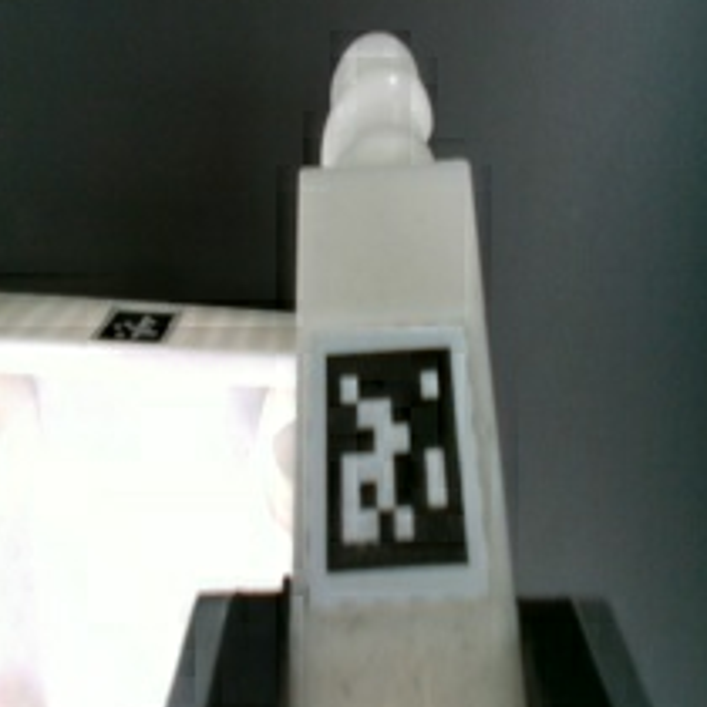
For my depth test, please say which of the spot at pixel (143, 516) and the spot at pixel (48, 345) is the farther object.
It's the spot at pixel (143, 516).

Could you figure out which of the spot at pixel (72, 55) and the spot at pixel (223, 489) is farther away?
The spot at pixel (223, 489).

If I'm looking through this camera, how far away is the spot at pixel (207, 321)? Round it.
Estimated at 7 in.

